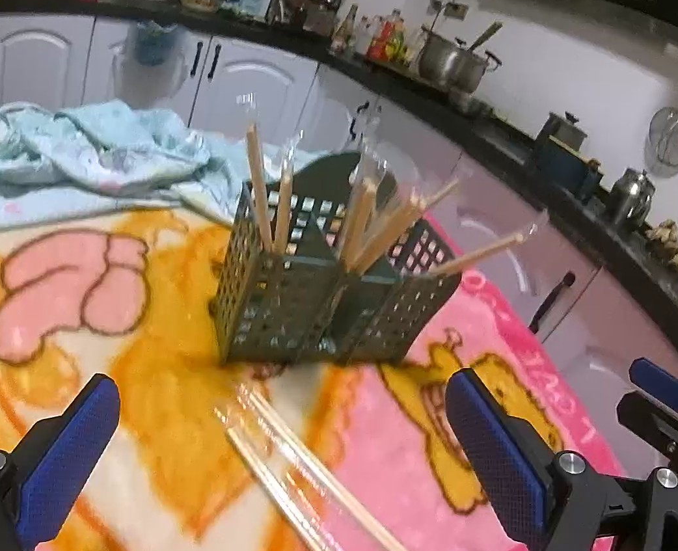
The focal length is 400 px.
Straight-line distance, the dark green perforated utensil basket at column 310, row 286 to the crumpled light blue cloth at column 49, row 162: 330 mm.
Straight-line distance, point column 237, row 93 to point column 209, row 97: 105 mm.
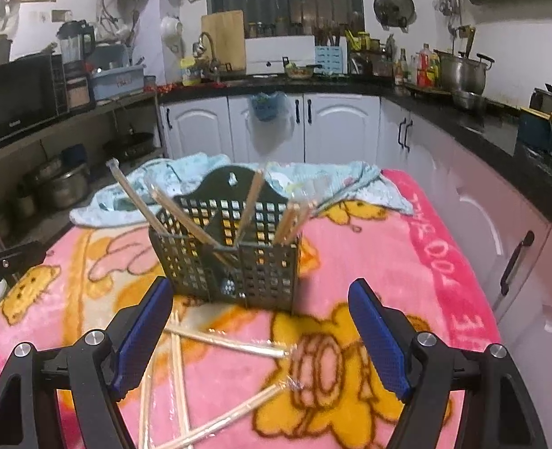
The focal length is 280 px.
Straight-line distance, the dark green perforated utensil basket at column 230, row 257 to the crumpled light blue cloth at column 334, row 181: 363 mm.
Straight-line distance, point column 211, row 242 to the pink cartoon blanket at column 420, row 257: 323 mm.
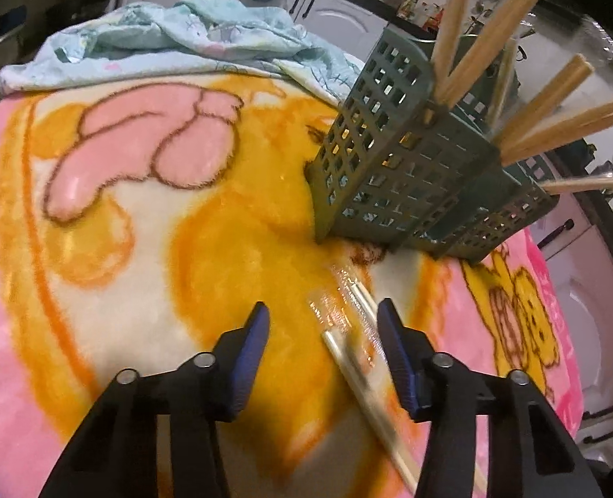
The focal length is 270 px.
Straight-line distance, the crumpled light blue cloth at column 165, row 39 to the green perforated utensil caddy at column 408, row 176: 306 mm.
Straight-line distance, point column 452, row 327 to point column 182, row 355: 177 mm.
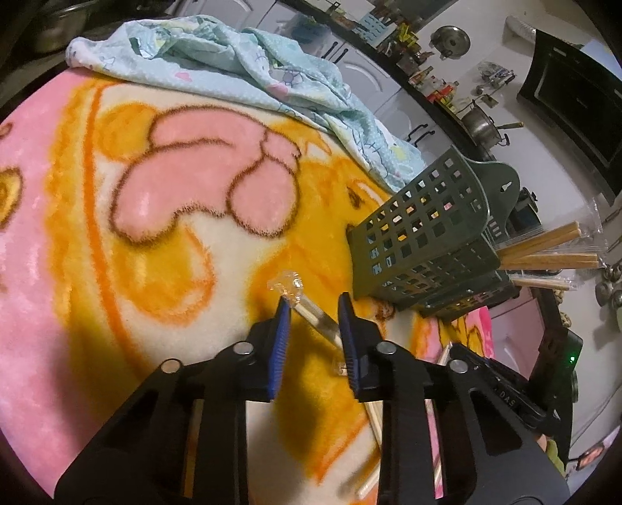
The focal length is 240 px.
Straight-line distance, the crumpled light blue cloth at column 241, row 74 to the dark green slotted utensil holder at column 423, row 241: 278 mm.
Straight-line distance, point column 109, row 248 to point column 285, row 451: 142 mm.
